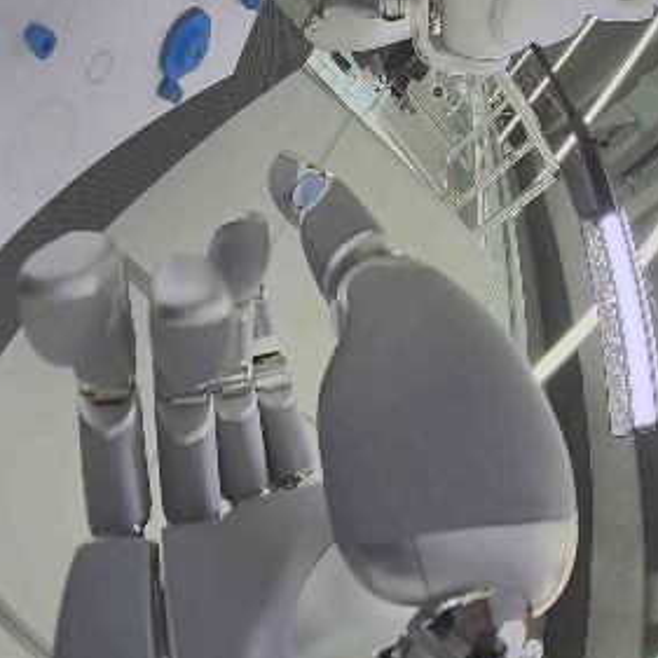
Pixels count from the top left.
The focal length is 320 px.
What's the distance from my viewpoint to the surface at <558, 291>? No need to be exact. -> 2.4 m
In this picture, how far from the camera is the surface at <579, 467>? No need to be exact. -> 1.8 m
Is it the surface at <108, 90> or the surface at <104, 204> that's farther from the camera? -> the surface at <104, 204>
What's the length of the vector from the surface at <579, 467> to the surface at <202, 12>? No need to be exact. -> 2.6 m
